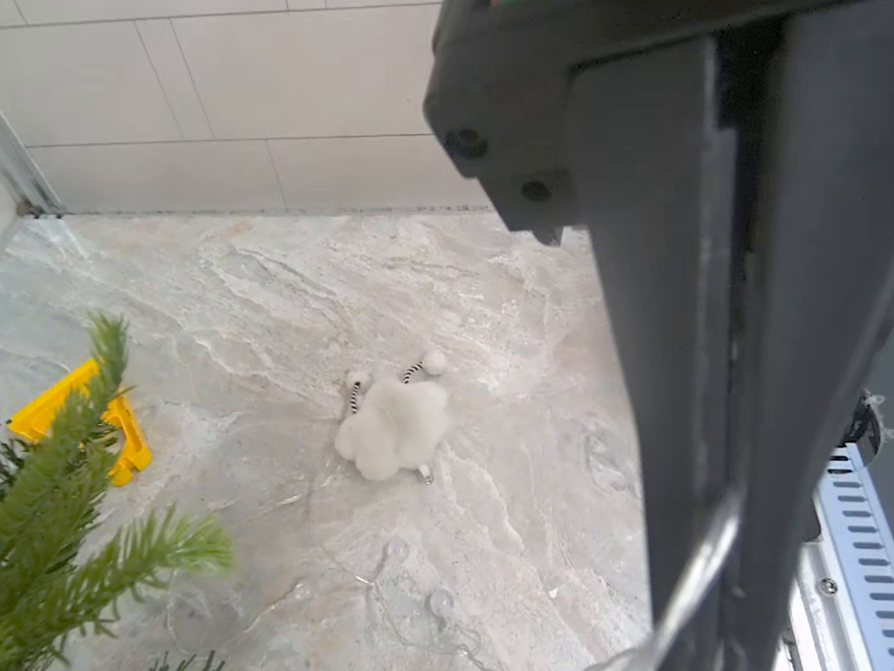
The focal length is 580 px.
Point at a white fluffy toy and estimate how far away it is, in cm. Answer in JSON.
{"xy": [396, 421], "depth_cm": 47.4}
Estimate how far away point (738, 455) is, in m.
0.077
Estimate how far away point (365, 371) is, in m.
0.521
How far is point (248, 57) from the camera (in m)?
0.593
